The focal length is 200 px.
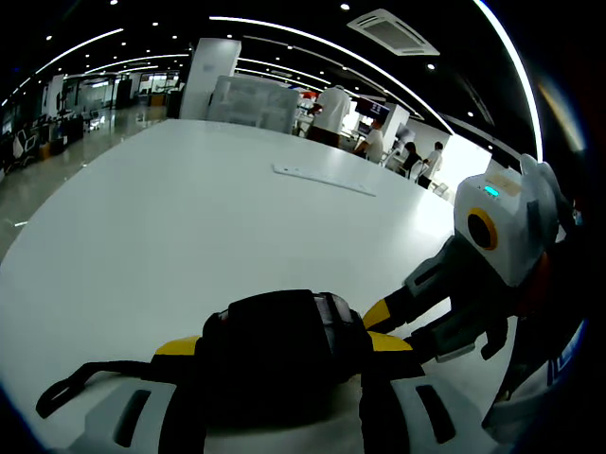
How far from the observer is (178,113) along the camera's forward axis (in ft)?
12.688

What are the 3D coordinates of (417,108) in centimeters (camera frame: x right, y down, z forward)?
(397.8, -421.9, 438.2)

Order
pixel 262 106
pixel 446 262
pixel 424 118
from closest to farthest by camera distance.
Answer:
1. pixel 446 262
2. pixel 262 106
3. pixel 424 118

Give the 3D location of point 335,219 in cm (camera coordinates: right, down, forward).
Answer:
(7.4, -3.6, 33.0)

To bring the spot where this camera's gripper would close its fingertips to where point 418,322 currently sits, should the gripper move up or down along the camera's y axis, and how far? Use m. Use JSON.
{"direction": "down", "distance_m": 0.043}

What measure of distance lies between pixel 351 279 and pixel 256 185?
0.743 ft

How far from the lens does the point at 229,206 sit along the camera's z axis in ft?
0.876

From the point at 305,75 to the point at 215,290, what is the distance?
23.999ft

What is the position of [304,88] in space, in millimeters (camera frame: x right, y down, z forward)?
(423, -5069, 5239)

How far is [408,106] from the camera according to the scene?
4404 mm

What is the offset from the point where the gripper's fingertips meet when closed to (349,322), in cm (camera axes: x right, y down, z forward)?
(2.3, -2.2, -3.3)

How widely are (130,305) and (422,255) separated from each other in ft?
1.491

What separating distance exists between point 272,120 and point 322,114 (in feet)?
7.267

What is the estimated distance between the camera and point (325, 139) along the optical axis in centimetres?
275.2

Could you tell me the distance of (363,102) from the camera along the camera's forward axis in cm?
330.1

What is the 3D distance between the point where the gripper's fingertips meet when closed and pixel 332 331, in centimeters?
4.7

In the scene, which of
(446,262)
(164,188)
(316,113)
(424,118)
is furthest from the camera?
(424,118)

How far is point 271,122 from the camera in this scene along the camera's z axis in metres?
0.929

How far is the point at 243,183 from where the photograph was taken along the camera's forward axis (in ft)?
1.095

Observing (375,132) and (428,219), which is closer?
(428,219)

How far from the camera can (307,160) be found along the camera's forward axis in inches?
23.29

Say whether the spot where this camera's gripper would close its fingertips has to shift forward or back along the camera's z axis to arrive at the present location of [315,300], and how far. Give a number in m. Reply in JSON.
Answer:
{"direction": "back", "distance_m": 0.031}

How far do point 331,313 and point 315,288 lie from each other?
0.119 meters

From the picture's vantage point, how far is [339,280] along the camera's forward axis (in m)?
0.219

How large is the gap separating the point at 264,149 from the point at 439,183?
6007 mm

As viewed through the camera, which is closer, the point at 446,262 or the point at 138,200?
the point at 446,262

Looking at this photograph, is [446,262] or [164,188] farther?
[164,188]
